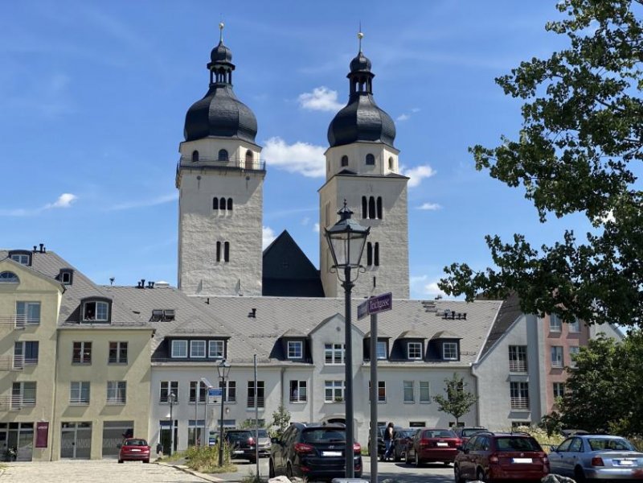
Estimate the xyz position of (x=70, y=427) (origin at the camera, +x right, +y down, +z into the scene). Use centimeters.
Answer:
(-1467, 1086, 5697)

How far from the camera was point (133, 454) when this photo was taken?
47.0m

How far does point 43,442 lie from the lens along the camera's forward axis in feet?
183

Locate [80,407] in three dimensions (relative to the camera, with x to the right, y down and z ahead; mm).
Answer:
(-14110, 9728, 57188)

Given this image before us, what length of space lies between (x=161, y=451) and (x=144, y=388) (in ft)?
12.8

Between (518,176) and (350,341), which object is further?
(518,176)

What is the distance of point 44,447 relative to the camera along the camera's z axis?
183 feet

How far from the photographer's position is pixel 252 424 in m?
58.3

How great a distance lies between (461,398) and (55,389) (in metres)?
24.8

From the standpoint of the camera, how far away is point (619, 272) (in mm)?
23859

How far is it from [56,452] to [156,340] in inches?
361

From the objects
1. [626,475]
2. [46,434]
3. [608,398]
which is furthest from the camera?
[46,434]

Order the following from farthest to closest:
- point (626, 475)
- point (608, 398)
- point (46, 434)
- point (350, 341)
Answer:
point (46, 434)
point (608, 398)
point (626, 475)
point (350, 341)

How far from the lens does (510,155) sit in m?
25.3

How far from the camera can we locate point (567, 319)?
24.1 m

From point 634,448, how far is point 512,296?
4748 centimetres

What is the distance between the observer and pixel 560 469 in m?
24.5

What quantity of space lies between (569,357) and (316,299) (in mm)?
18047

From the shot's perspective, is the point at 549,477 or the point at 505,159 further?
the point at 505,159

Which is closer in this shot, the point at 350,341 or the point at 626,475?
the point at 350,341

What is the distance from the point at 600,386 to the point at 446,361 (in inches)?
835

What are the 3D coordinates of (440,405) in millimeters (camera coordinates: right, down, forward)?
(7670, 10582, 63125)

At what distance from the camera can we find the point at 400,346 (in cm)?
6544
